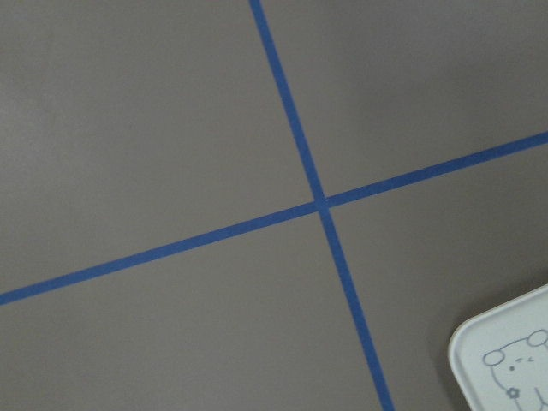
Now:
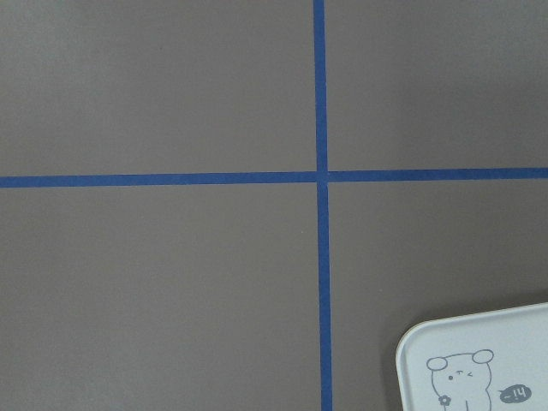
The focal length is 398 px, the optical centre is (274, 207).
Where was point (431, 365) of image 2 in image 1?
[488, 361]
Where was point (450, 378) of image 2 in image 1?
[512, 368]
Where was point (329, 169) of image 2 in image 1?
[326, 195]
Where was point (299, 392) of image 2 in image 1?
out of view
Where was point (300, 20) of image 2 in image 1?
[257, 58]
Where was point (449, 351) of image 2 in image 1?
[503, 342]
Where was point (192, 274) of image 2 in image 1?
[222, 336]
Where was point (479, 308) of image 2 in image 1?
[520, 290]
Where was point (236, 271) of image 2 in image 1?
[265, 320]
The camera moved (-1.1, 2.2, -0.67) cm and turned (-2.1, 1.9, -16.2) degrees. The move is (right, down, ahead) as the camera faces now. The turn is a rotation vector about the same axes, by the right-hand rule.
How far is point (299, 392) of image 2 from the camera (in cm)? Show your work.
Match in image 1: out of view, so can't triangulate
Depth ≈ 35.6 cm
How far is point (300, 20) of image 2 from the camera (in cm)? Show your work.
Match in image 1: (257, 58)
Lens distortion: small
Without the rotation = (257, 58) rotated by (2.1, -1.9, 16.2) degrees = (289, 41)
Disparity in y = 41 − 20 = 21 px
Pixels from centre = 41 − 207 = -166 px
Depth = (focal length × move down − pixels from centre × move ahead) ÷ disparity = (398 × 2.2 − (-166) × (-0.67)) ÷ 21 = (875.6 − 111.22) ÷ 21 = 764.38 ÷ 21 = 36.4 cm
